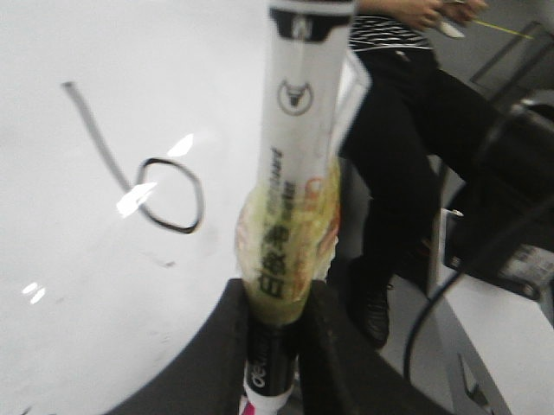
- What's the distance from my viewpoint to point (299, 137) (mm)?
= 80
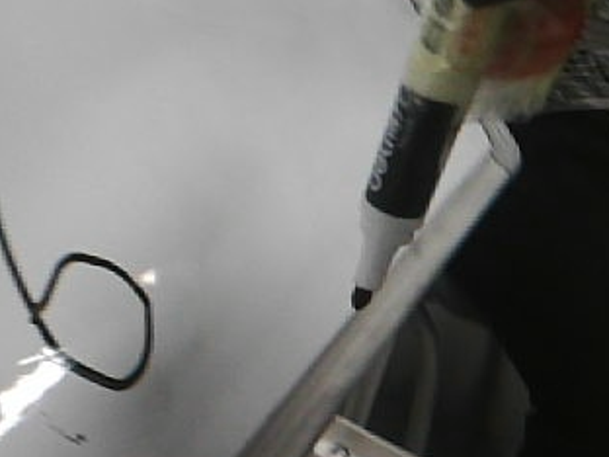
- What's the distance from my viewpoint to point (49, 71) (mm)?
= 303
